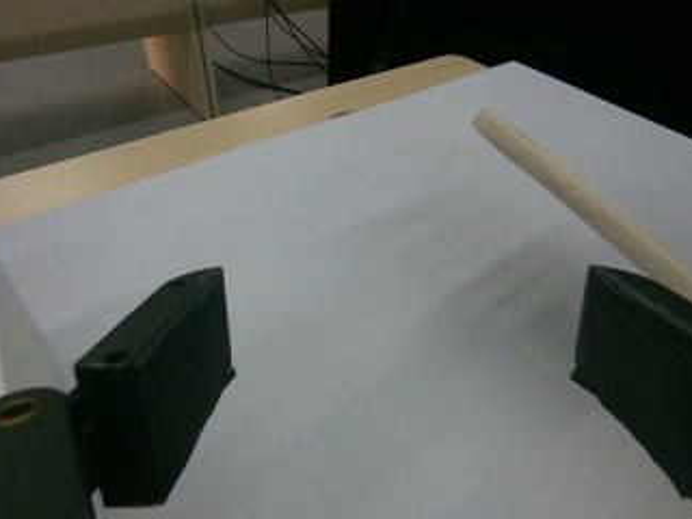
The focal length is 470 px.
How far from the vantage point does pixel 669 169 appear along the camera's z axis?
413 millimetres

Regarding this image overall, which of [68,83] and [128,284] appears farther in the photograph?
[68,83]

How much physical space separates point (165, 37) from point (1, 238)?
5.509 feet

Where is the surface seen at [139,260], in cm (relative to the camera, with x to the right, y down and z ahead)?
(-13.5, 0.1, 31.5)

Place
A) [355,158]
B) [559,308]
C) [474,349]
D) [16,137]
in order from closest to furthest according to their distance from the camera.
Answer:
1. [474,349]
2. [559,308]
3. [355,158]
4. [16,137]

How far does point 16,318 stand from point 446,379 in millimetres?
205

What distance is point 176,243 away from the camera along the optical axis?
328 millimetres

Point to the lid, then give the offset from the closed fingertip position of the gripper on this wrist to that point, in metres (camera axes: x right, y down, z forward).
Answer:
(578,204), offset (0.085, -0.031, 0.084)

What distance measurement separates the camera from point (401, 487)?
0.216 metres

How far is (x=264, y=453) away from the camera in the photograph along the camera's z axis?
0.741ft

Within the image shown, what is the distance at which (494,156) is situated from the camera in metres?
0.420

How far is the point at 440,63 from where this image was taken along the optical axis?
619mm

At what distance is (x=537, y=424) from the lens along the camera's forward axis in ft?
0.786

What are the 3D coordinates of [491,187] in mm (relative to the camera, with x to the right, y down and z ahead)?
(123, -61, 388)

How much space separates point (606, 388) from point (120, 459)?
8.7 centimetres

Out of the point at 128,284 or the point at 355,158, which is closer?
the point at 128,284

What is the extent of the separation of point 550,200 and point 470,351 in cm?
17.7

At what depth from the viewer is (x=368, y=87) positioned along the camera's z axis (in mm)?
561
